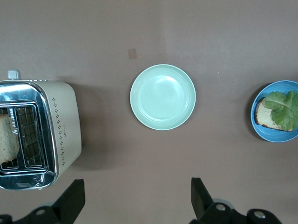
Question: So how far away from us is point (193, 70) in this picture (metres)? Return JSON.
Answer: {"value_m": 0.557}

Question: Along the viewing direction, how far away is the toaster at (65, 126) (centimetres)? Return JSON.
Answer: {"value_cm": 45.6}

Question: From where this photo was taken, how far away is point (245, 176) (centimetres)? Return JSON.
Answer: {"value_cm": 62.2}

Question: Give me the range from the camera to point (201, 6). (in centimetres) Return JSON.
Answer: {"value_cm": 52.6}

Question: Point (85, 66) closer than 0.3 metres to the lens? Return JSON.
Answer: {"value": false}

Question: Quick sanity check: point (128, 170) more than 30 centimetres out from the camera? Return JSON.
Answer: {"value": true}

